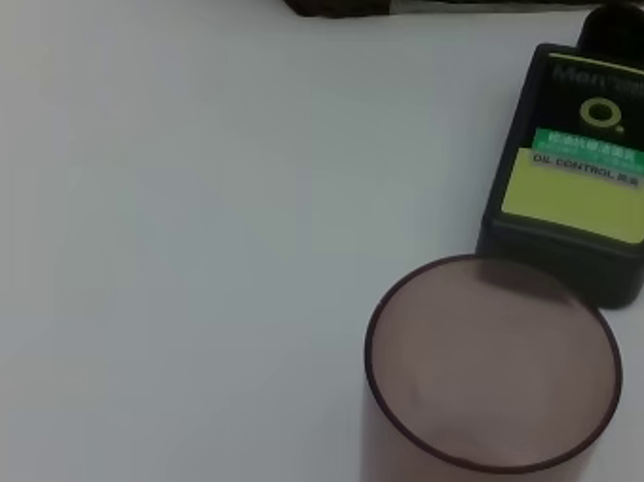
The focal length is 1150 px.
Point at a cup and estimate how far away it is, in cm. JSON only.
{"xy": [494, 372], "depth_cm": 36.3}
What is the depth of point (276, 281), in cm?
44.9
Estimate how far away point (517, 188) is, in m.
0.429
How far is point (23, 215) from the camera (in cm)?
46.6
